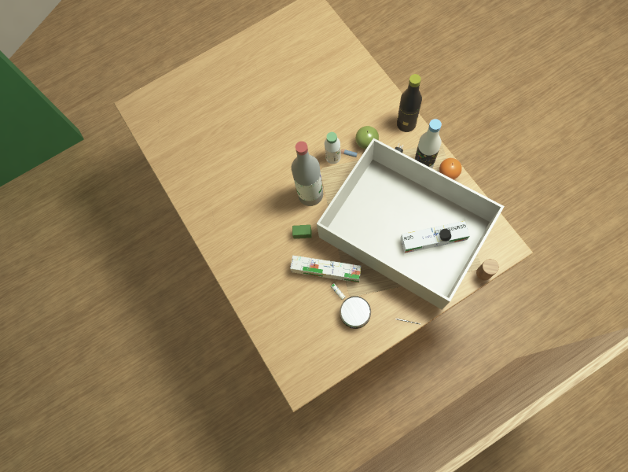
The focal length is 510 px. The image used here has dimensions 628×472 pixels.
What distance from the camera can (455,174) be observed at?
147.1 centimetres

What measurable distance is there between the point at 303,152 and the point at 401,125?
0.44 meters

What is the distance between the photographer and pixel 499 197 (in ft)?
7.55

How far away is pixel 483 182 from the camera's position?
2.33 m

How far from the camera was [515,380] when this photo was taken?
1573 millimetres

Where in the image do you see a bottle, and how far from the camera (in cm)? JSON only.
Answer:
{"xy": [306, 176], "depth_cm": 134.0}

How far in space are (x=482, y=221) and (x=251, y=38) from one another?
3.182ft

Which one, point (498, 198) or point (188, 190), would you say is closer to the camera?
point (188, 190)

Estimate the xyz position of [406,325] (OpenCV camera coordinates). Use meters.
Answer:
(0.253, 0.243, 1.398)

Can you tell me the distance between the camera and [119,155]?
2506mm

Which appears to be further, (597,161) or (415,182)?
(597,161)

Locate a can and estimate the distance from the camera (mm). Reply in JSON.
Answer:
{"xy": [355, 312], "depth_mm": 1383}

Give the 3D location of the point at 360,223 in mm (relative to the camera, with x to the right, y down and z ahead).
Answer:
(135, -38, 1495)

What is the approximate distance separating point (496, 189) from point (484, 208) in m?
0.97

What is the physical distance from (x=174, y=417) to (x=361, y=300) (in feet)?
3.79

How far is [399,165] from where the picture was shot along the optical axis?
1.49 m

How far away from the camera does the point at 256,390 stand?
2.12 metres

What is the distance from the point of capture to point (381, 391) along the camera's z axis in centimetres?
208.1

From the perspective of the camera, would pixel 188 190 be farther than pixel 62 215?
No
